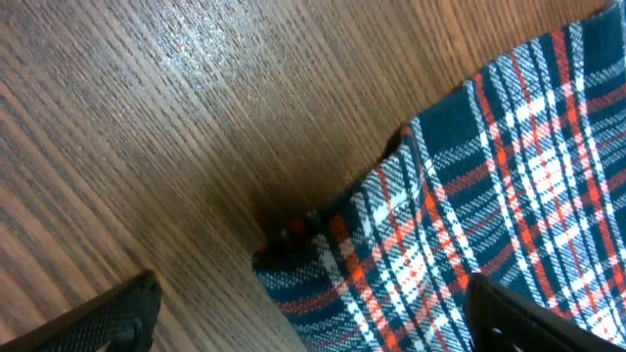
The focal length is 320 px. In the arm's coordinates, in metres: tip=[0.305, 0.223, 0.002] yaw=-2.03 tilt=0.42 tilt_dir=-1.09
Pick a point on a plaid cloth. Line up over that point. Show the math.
Plaid cloth: pixel (492, 198)
Spot straight below the gripper: (302, 274)
Error right in the image ≈ 0.078 m
Error up in the image ≈ 0.022 m
Image right, in the arm's axes = (cos(yaw), sin(yaw)) = (cos(-2.03), sin(-2.03)) = (-0.443, -0.896)
Image up, in the arm's axes = (-sin(yaw), cos(yaw)) = (0.896, -0.443)
Move = error right × image right + error up × image up = 0.078 × (-0.443, -0.896) + 0.022 × (0.896, -0.443) = (-0.015, -0.080) m
Goal = tip + move = (0.305, 0.223) + (-0.015, -0.080) = (0.290, 0.143) m
Distance to move = √((-0.015)² + (-0.080)²) = 0.081 m
Lined up to begin with (within 0.02 m)? 0.081 ≥ 0.02, so no
